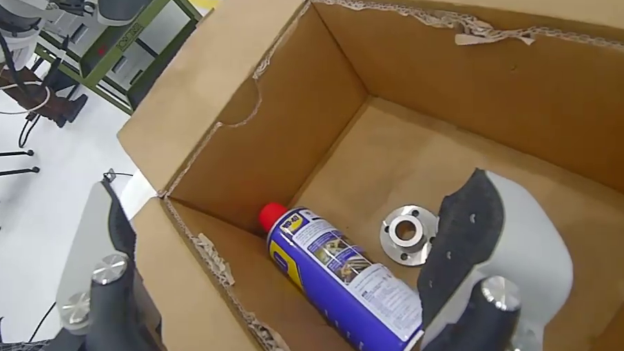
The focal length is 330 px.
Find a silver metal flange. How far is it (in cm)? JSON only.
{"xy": [404, 233], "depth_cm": 31.0}
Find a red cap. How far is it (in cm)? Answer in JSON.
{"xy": [273, 215], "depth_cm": 34.6}
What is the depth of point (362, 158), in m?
0.373
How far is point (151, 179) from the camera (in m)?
0.307
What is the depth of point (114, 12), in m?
0.302
